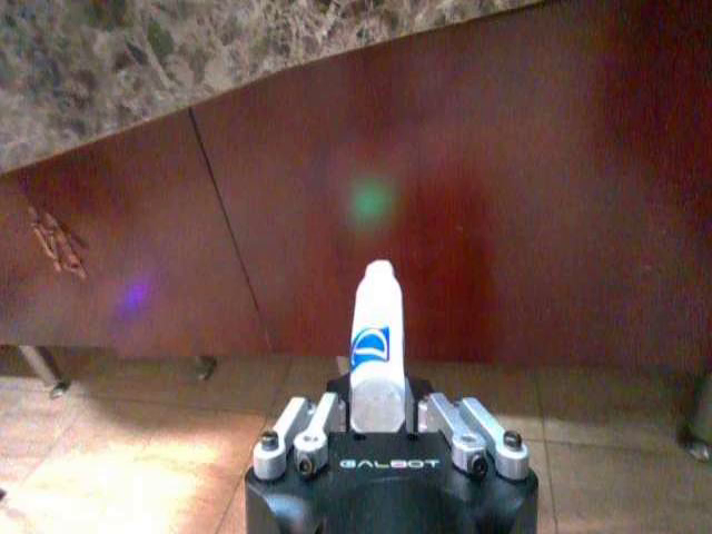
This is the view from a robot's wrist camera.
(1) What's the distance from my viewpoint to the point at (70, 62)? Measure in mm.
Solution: 408
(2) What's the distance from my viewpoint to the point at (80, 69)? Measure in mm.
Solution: 413
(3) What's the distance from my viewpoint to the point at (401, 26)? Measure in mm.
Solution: 404
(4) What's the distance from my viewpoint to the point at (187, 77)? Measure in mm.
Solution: 440
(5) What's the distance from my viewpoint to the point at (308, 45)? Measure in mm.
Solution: 438
